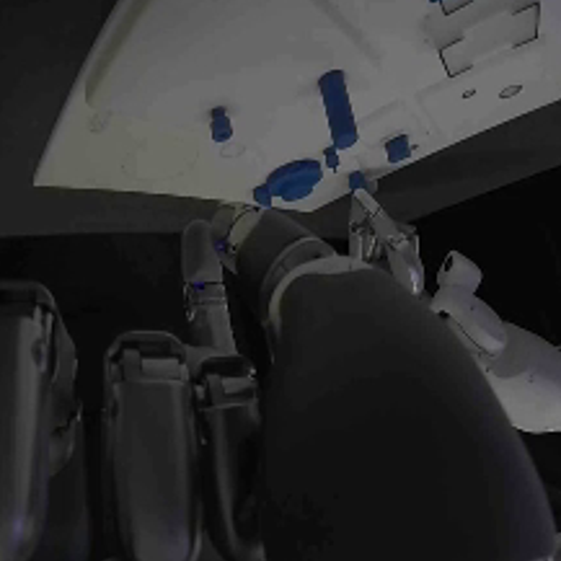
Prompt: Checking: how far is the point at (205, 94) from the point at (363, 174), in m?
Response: Straight line: 0.274 meters.

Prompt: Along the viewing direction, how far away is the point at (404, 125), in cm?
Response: Estimated at 31.1 centimeters.

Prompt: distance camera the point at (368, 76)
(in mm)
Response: Close to 210 millimeters.

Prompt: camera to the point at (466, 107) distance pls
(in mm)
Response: Estimated at 291 millimeters.

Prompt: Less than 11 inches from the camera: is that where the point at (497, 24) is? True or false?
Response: true

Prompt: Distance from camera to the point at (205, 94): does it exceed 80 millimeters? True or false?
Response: true

